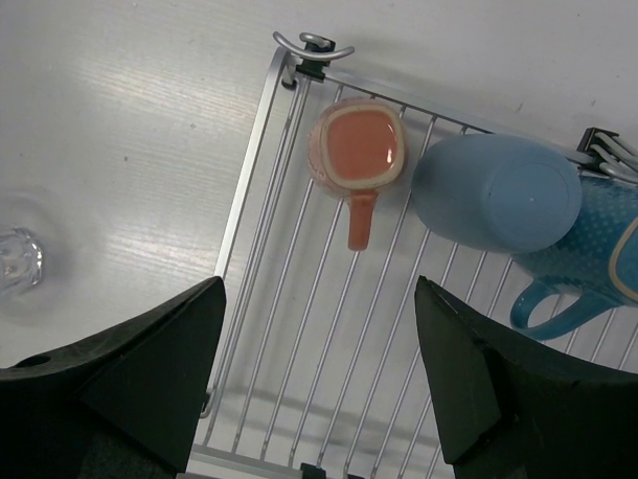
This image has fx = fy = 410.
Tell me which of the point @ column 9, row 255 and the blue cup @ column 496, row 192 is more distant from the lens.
point @ column 9, row 255
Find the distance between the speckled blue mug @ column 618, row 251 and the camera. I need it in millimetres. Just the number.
204
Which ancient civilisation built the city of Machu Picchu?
Machu Picchu was built by the Inca civilisation.
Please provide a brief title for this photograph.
Mugs on a Wire Rack
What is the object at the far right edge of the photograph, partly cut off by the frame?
It is a blue mug with a dotted pattern and a curved handle.
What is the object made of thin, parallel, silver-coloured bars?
It is a metal wire rack.
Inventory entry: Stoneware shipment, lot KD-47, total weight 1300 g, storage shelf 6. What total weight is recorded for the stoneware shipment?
The recorded total weight is 1300 g.
